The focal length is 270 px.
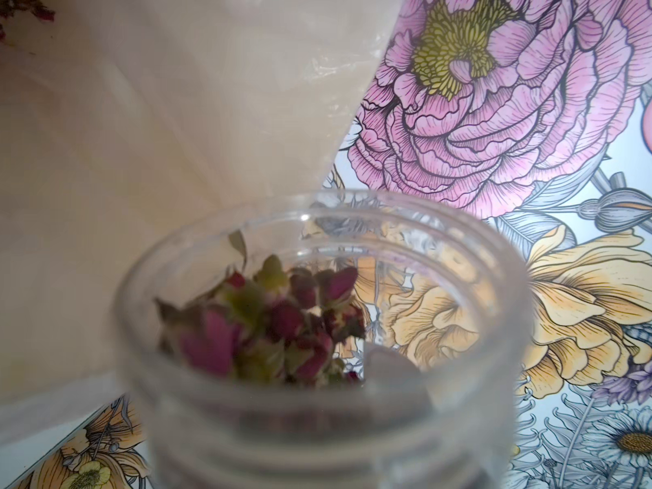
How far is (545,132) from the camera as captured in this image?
306mm

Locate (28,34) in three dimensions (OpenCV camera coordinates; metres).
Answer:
(-0.167, -0.110, 0.162)

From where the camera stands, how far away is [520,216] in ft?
1.12

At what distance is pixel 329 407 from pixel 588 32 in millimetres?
397

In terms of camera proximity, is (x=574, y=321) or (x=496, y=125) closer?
(x=496, y=125)

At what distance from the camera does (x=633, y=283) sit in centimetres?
32.5

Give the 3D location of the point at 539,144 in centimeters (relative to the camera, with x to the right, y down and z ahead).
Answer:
(24.3, -10.5, 31.1)

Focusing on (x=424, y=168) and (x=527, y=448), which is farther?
(x=527, y=448)

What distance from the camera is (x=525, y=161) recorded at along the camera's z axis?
32.2 cm

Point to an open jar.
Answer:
(433, 305)

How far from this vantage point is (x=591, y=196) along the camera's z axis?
31.1cm

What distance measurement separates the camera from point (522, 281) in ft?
1.01

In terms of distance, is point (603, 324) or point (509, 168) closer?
point (509, 168)

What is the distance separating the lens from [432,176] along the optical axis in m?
0.36

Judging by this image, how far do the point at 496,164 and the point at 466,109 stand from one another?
2.79 inches

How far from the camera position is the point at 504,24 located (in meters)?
0.29

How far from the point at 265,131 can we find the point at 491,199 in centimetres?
31.3

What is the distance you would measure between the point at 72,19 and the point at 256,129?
0.12 m
